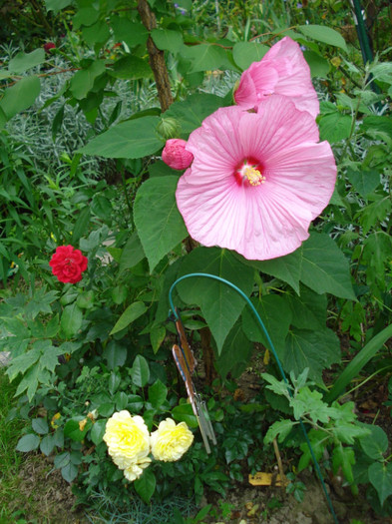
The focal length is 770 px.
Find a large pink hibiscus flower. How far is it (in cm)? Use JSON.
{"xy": [255, 179], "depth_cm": 103.0}
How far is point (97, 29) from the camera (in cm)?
116.1
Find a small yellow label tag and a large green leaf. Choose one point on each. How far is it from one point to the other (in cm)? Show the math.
Small yellow label tag: at (266, 479), depth ≈ 137.8 cm
Large green leaf: at (214, 290), depth ≈ 111.5 cm
Difference across the image ≈ 36.0 cm
Depth difference = 137.8 - 111.5 = 26.3 cm
Distance = √(difference across the image² + depth difference²) = √(36.0² + 26.3²) = 44.6 cm
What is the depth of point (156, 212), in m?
1.05
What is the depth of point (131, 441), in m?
1.19
